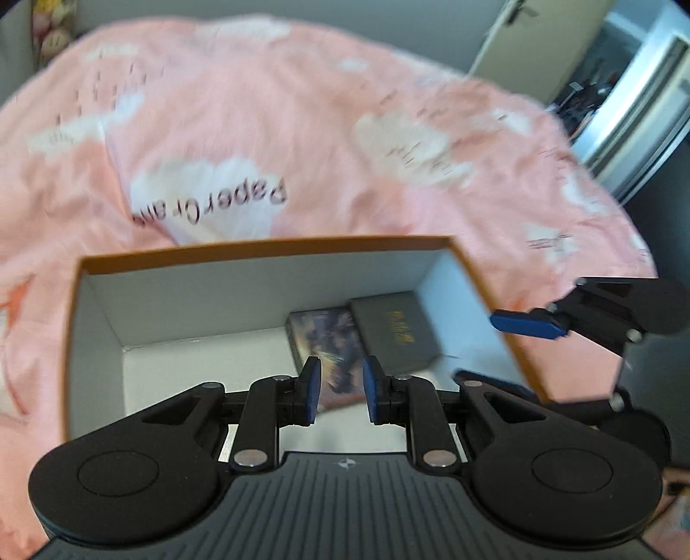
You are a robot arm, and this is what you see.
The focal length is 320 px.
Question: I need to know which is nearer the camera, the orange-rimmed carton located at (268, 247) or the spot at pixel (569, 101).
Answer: the orange-rimmed carton located at (268, 247)

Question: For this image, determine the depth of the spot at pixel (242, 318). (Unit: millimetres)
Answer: 262 millimetres

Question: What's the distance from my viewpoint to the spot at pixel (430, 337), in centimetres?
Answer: 29.9 centimetres

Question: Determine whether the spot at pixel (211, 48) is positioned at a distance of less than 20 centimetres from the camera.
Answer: no

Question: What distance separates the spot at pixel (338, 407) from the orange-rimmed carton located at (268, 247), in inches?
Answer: 5.8 inches

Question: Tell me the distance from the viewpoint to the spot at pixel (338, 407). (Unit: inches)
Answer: 10.3 inches

